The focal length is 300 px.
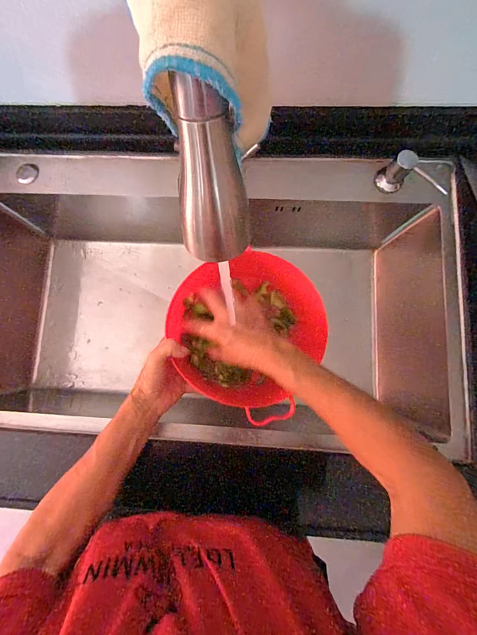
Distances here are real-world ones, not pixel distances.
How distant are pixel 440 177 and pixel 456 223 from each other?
7.9cm

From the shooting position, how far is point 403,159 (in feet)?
1.45

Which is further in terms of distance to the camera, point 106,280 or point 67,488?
point 106,280

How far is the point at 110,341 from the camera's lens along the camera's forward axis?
642 millimetres

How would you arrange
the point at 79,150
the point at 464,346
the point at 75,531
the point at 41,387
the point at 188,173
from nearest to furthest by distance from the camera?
the point at 188,173 → the point at 75,531 → the point at 464,346 → the point at 79,150 → the point at 41,387

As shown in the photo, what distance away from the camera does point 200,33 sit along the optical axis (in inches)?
4.41

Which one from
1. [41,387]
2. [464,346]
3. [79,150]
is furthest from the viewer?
[41,387]

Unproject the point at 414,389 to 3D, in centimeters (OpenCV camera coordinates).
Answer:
(28.5, 11.7, 51.9)

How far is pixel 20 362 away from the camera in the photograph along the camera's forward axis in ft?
1.93

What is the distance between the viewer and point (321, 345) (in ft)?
1.36

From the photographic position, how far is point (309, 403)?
0.34 meters

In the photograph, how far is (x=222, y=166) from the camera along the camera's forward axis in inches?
6.86

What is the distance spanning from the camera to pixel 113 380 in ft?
2.06

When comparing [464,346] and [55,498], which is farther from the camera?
[464,346]

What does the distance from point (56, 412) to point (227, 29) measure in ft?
2.25

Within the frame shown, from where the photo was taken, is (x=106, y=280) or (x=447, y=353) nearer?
(x=447, y=353)

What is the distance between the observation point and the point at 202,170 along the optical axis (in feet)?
0.57

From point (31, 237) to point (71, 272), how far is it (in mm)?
103

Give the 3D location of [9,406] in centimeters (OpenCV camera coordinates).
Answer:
(-44.8, 17.2, 55.1)

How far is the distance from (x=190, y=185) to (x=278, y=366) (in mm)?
231

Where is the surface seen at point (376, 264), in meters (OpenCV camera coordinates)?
(0.283, -0.111, 0.645)

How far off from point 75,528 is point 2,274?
47.7 centimetres

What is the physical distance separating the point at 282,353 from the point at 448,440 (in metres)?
0.29
